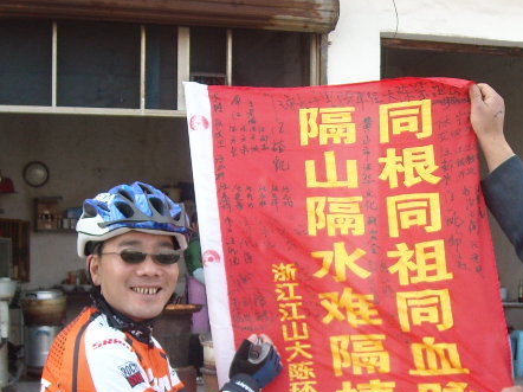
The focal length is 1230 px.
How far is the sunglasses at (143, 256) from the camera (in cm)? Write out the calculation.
Opposite edges: (118, 256), (181, 258)
Physical span: about 13.0 cm
Apparent span = sqrt((181 - 118)^2 + (258 - 256)^2) = 63 px
Depth = focal length * physical span / apparent span = 1230 * 13.0 / 63 = 253.8 cm
